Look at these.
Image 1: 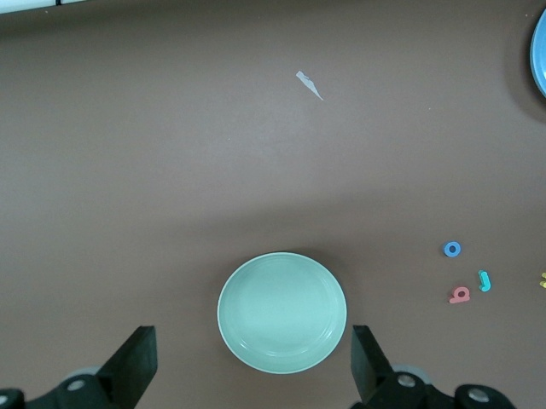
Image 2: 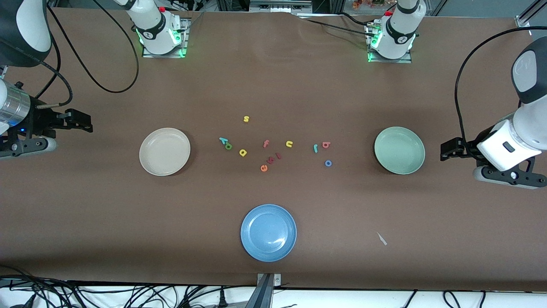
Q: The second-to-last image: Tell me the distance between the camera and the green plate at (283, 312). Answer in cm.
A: 52.5 centimeters
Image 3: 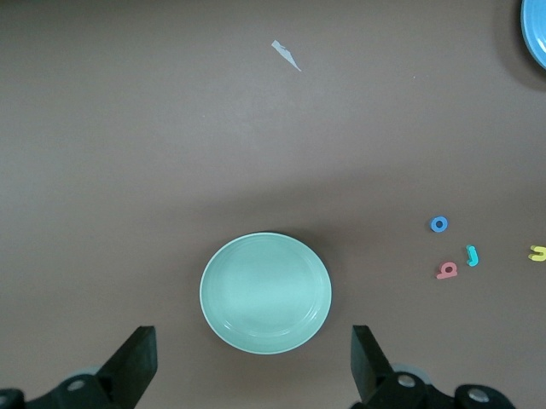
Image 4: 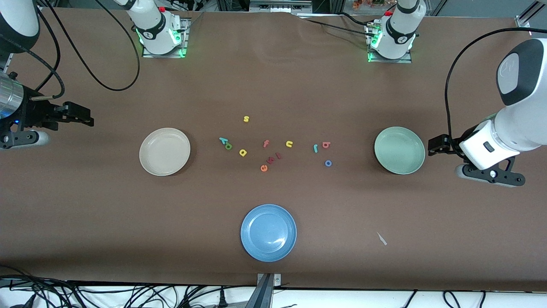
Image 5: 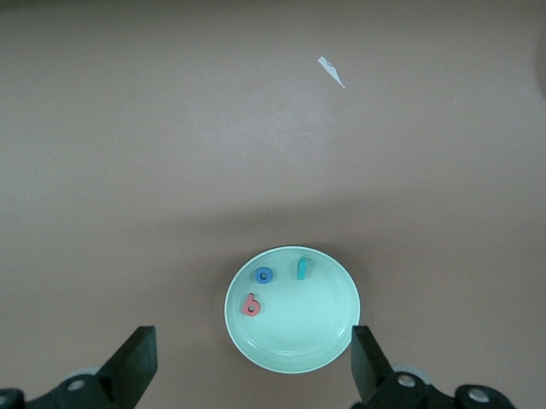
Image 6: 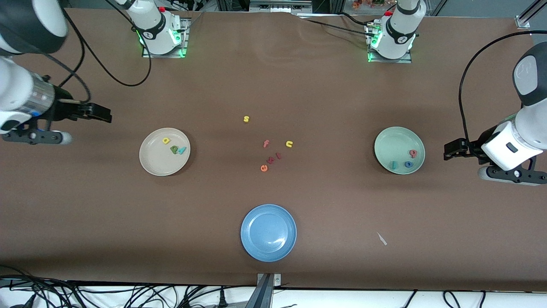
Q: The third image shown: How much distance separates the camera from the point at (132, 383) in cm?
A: 12.6 centimeters
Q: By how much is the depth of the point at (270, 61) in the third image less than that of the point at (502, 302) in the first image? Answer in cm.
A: 7.4 centimeters
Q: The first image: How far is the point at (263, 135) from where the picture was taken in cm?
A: 49.2 centimeters
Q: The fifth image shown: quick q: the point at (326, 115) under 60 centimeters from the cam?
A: Yes
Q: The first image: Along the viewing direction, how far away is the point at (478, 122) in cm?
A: 49.0 centimeters
